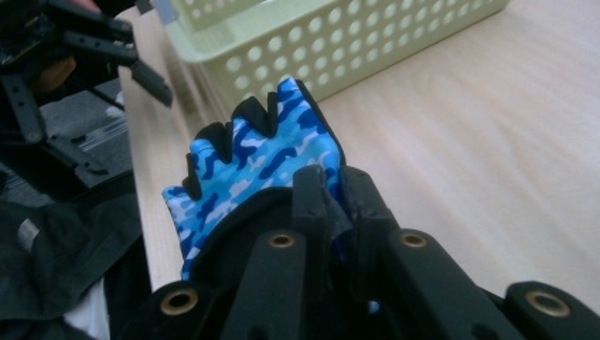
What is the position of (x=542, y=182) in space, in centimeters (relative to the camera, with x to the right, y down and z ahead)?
(14.9, 0.7, 18.7)

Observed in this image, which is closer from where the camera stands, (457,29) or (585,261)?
(585,261)

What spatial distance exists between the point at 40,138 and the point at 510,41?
0.369 m

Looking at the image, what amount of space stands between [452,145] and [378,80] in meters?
0.086

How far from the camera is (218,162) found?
0.547ft

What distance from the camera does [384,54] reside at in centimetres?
25.2

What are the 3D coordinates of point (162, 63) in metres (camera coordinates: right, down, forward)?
(-0.156, -0.121, 0.347)

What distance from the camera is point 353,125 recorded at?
0.792 ft

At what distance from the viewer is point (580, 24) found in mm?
253

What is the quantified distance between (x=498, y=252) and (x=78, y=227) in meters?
0.405

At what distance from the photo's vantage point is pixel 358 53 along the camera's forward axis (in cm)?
23.9

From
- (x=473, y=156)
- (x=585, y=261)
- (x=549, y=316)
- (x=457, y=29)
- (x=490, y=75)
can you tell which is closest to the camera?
(x=549, y=316)

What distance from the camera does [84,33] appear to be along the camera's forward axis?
235 mm

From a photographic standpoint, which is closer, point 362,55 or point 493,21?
point 362,55

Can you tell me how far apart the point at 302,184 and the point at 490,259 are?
0.456 feet

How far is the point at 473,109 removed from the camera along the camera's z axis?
22.7cm

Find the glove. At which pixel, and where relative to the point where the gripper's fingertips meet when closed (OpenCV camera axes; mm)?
(258,145), offset (-30, -19, 47)

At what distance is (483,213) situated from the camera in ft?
0.604
